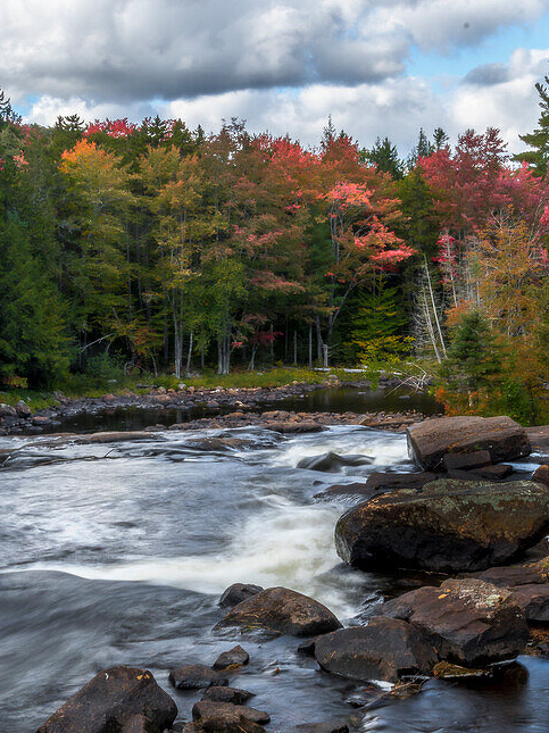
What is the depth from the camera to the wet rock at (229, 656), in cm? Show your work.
Edges: (213, 668), (246, 651)
Real size across the line of sight ≈ 37.6 cm
Apparent size = sqrt((246 - 213)^2 + (668 - 651)^2) = 37 px
Focal length ≈ 750 px
Depth = focal length * real size / apparent size = 750 * 37.6 / 37 = 762.2 cm
